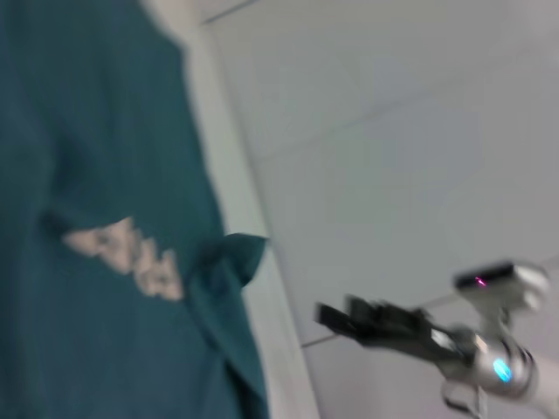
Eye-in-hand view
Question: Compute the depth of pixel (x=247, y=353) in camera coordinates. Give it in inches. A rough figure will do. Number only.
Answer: 21

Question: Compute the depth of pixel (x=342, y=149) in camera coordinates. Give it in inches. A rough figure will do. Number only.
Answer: 40

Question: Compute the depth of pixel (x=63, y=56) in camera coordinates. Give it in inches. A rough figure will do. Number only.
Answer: 16

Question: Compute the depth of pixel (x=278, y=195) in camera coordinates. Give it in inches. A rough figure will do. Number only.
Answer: 41

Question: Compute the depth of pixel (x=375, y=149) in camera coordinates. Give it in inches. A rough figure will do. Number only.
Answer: 39

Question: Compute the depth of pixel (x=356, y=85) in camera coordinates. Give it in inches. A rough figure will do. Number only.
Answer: 42

